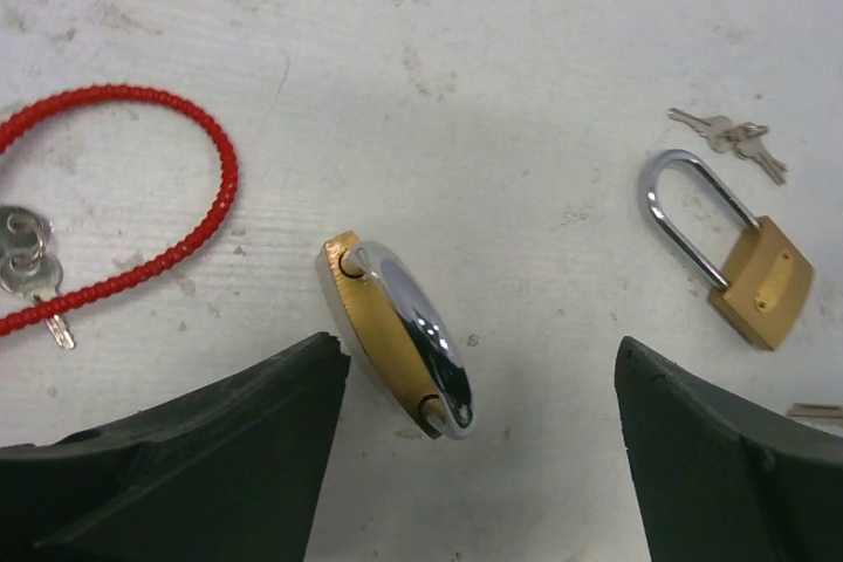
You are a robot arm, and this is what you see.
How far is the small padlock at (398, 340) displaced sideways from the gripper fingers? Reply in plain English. 2cm to the left, approximately.
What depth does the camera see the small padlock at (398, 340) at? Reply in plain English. Estimated at 15cm.
